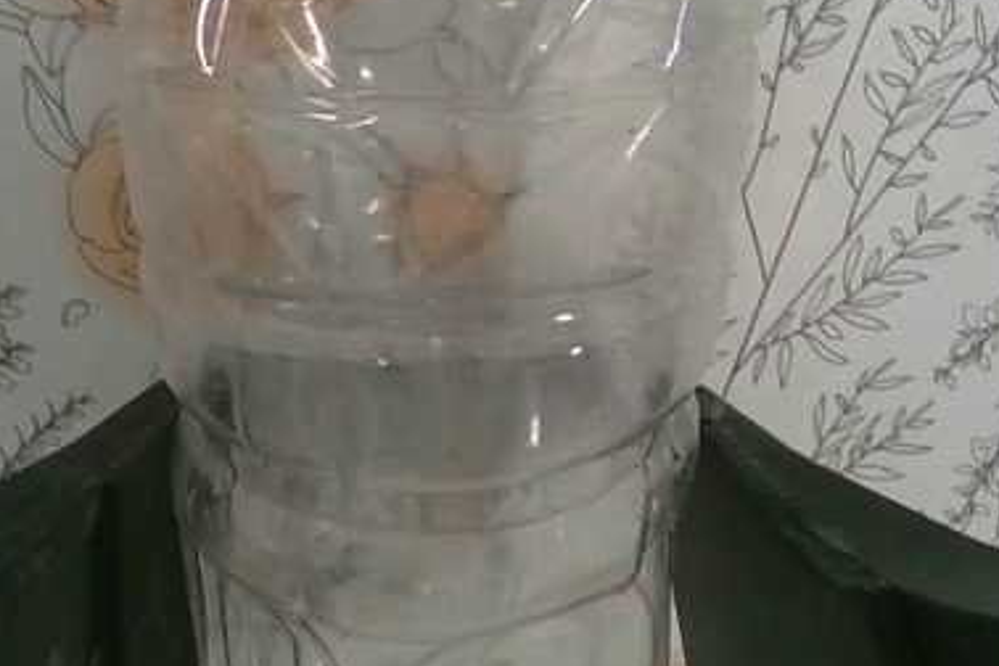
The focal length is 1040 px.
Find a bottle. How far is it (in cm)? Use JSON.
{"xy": [437, 17], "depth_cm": 11.5}
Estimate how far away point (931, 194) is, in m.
0.157
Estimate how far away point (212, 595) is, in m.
0.128
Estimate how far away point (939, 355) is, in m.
0.169
